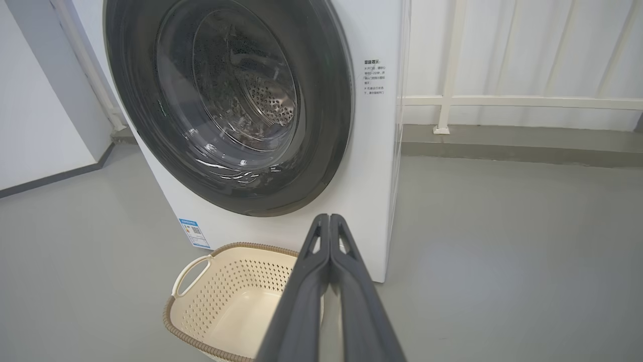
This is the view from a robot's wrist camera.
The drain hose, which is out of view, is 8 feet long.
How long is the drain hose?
8 feet

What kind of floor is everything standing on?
Everything is standing on a smooth, plain grey floor.

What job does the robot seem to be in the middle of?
It seems to be doing a laundry task with the washing machine and basket.

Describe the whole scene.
A white front-loading washing machine with a dark round door stands on a grey floor, with a cream laundry basket in front of it. A dark two-fingered gripper reaches in from the bottom of the view. Behind the machine there are white railings and a low ledge.

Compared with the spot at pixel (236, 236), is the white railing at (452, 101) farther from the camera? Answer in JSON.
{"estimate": true}

